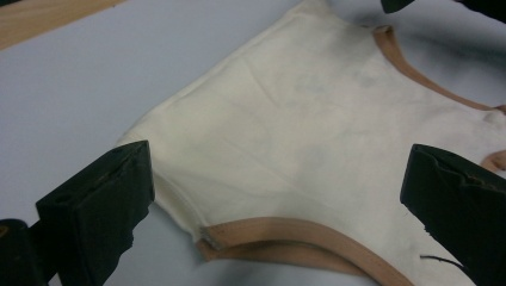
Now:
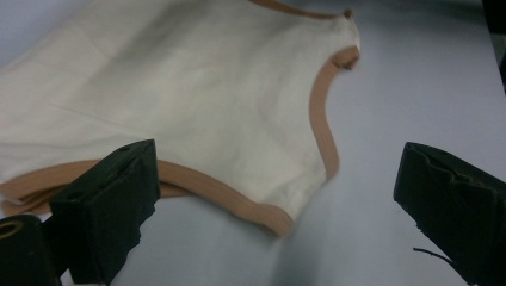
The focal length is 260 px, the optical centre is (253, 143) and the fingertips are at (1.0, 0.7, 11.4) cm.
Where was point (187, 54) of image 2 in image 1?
[347, 116]
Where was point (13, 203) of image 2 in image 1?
[213, 247]
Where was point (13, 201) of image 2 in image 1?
[214, 246]
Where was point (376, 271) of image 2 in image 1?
out of view
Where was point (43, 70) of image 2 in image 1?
[217, 101]
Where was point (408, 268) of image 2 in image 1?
out of view
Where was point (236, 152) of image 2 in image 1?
[412, 242]
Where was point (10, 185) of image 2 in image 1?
[220, 231]
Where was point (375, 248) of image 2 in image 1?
out of view
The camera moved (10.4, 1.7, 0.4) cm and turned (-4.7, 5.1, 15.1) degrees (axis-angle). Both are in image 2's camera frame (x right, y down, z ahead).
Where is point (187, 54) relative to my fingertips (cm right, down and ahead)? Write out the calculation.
Same point in image 1: (347, 116)
Lens distortion: small
With the camera's turn undone = (347, 116) rotated by (4.7, -5.1, -15.1) degrees = (310, 75)
Parallax in x = 310 - 187 = 123 px
Pixels from centre = 310 - 253 = 57 px
Depth = (focal length * move right - pixels from centre * move ahead) / parallax = (260 * 10.4 - 57 * 0.4) / 123 = (2704 - 22.8) / 123 = 2681.2 / 123 = 21.8 cm
Right of the camera = (x - centre x) * depth / focal length = (187 - 253) * 21.8 / 260 = -5.5 cm
Down from the camera = (y - centre y) * depth / focal length = (54 - 143) * 21.8 / 260 = -7.5 cm
From the fingertips = (right, down, depth) - fingertips = (-5.5, -7.5, 21.8) - (1.0, 0.7, 11.4) = (-6.5, -8.2, 10.4) cm
Between the fingers? no
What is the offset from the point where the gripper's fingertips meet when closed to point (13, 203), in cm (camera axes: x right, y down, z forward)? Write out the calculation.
Same point in image 1: (213, 247)
Lens distortion: small
With the camera's turn undone = (213, 247) rotated by (4.7, -5.1, -15.1) degrees = (216, 234)
Parallax in x = 216 - 13 = 203 px
Pixels from centre = 216 - 253 = -37 px
Depth = (focal length * move right - pixels from centre * move ahead) / parallax = (260 * 10.4 - (-37) * 0.4) / 203 = (2704 - (-14.8)) / 203 = 2718.8 / 203 = 13.4 cm
Right of the camera = (x - centre x) * depth / focal length = (13 - 253) * 13.4 / 260 = -12.4 cm
Down from the camera = (y - centre y) * depth / focal length = (203 - 143) * 13.4 / 260 = 3.1 cm
From the fingertips = (right, down, depth) - fingertips = (-12.4, 3.1, 13.4) - (1.0, 0.7, 11.4) = (-13.4, 2.4, 2.0) cm
Between the fingers? no
